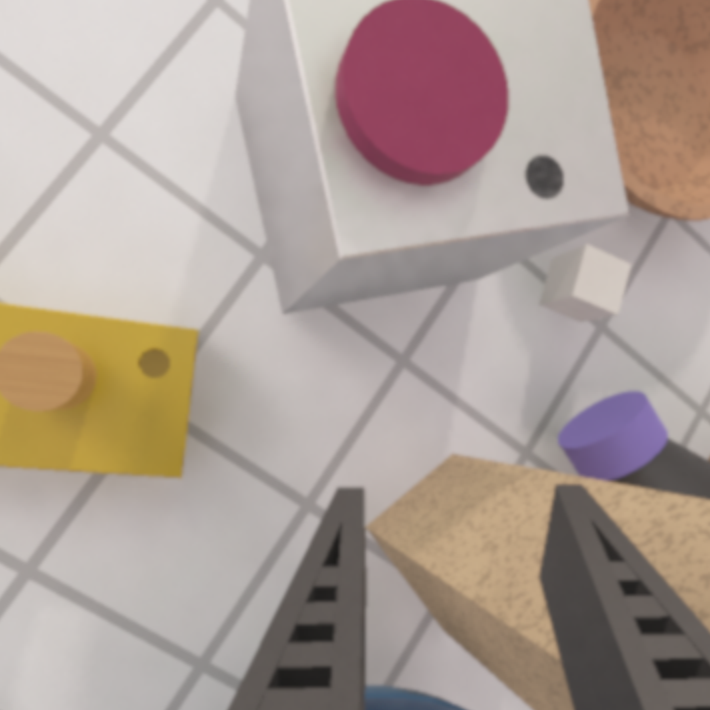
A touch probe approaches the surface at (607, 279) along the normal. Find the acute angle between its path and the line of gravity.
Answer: about 0 degrees
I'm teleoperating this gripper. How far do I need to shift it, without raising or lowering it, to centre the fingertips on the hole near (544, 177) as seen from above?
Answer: about 7.5 cm
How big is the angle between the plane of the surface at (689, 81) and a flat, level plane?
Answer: about 1 degree
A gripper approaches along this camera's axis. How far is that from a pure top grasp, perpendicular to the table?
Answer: about 15 degrees
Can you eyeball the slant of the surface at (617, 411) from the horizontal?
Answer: about 90 degrees
